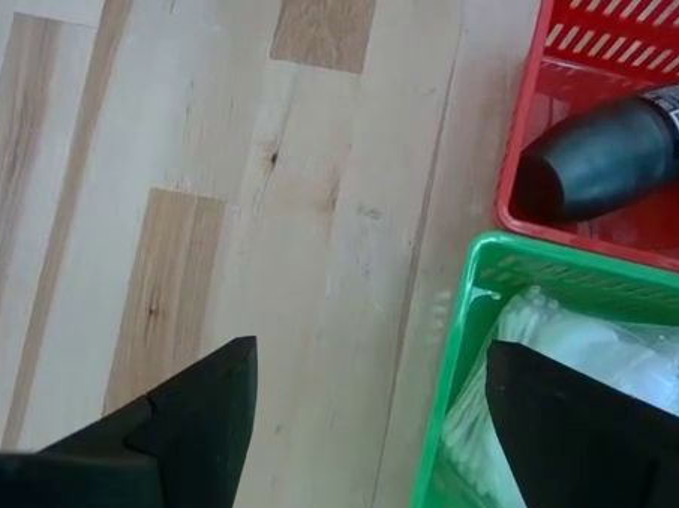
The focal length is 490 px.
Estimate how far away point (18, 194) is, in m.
0.236
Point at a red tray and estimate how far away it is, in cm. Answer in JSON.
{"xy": [613, 45], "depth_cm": 21.8}
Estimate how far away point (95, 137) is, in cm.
23.8
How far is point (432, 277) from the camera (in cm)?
23.0
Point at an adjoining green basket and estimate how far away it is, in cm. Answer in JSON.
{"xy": [613, 289], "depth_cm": 18.8}
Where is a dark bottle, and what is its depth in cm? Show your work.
Location: (619, 150)
Opposite edges: (615, 100), (651, 192)
Span in pixels = √((651 - 615)² + (192 - 100)²) = 99 px
Physical span ≈ 4.0 cm
Distance from the camera = focal length · physical span / span in pixels = 490 · 4.0 / 99 = 19.8 cm
